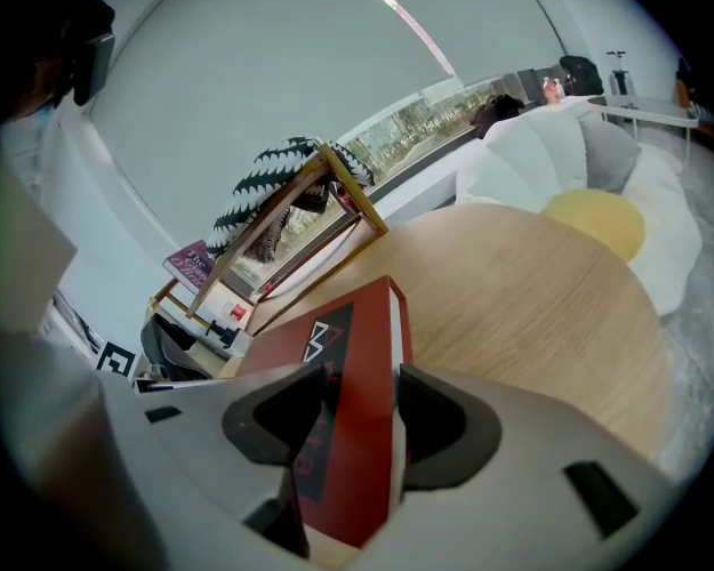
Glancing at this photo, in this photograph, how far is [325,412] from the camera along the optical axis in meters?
0.089

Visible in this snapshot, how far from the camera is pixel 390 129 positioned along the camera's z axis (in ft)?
2.417

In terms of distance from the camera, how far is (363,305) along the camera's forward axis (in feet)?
0.399

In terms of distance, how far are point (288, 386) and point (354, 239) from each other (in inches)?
20.33

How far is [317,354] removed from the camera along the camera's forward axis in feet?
0.383

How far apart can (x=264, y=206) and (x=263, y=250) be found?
389 millimetres

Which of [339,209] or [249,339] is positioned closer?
[249,339]

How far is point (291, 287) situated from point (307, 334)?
0.628 meters

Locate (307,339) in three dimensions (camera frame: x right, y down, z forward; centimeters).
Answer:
(-3.8, 4.3, 12.9)

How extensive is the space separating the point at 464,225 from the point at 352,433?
11.53 inches

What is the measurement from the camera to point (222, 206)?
2.266 ft

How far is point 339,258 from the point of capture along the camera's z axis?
52.4 centimetres

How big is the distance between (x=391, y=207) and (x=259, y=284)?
989 millimetres

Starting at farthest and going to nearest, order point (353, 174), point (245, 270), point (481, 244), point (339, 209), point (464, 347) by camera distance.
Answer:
point (245, 270) → point (339, 209) → point (353, 174) → point (481, 244) → point (464, 347)

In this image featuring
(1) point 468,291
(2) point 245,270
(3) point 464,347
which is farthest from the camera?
(2) point 245,270

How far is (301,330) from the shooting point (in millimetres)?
139

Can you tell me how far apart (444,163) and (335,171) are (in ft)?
2.173

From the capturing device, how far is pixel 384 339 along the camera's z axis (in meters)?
0.102

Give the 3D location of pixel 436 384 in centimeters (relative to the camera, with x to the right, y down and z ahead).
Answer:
(3.4, 4.3, 6.5)

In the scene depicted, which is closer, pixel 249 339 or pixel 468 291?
pixel 468 291

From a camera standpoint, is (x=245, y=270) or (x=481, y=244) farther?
(x=245, y=270)

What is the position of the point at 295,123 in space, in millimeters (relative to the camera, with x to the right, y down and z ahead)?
(-268, -689, 542)

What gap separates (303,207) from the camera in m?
0.609
